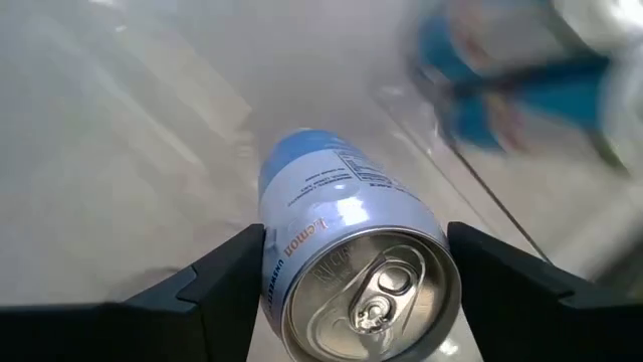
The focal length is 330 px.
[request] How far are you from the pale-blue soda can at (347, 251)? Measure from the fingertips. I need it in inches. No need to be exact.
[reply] 1 in.
